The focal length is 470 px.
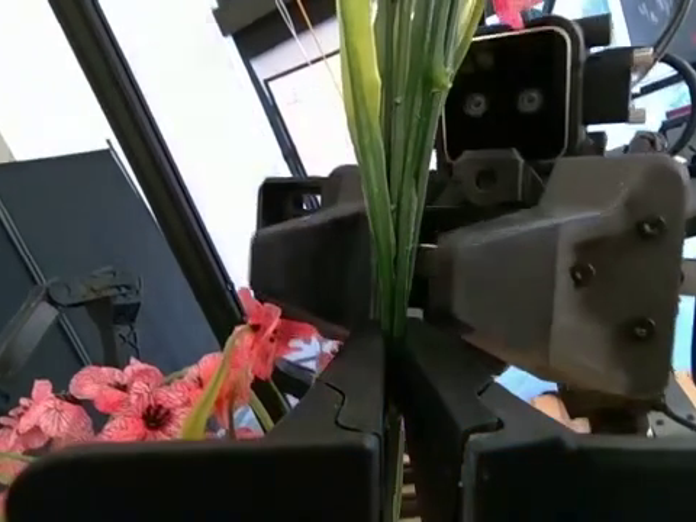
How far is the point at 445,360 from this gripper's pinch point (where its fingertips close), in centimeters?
2.6

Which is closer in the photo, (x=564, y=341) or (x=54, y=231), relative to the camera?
(x=564, y=341)

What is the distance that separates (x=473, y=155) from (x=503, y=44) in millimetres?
39

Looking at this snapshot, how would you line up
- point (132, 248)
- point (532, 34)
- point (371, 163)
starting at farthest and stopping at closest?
point (132, 248) → point (532, 34) → point (371, 163)

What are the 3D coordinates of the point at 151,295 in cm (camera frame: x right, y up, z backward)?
(-105.8, -18.4, -254.4)

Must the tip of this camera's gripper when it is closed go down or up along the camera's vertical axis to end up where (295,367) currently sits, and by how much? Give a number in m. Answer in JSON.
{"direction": "down", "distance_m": 0.105}

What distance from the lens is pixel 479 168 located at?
5.98 inches

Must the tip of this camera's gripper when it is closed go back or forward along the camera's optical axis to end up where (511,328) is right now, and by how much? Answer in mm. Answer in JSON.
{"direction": "back", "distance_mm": 20}

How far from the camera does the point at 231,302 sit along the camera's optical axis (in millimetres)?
519

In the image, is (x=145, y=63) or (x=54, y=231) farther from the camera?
(x=145, y=63)

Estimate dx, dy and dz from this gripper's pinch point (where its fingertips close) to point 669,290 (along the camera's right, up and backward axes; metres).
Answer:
(0.064, 0.012, 0.000)

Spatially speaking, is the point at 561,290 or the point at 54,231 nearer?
the point at 561,290

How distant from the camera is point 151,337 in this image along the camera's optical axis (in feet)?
8.05

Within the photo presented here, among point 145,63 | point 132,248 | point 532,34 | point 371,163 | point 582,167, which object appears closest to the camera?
point 371,163

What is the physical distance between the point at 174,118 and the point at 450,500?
3.61 m

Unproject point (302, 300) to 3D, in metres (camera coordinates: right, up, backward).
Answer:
(-0.010, -0.009, -0.108)

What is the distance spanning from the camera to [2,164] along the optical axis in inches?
80.40

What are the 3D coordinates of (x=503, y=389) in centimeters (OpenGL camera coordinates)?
(2.4, -2.0, -7.1)

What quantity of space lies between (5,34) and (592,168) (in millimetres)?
3325

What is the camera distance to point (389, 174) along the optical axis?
99 millimetres

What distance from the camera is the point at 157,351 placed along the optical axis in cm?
246.1

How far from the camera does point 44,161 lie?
224.4 centimetres

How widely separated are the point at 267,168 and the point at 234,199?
1.073 feet

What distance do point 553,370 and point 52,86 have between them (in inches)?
129.36

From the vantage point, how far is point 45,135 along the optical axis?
2555 mm

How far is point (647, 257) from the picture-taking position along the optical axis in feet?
0.36

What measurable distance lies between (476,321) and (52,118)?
10.321 feet
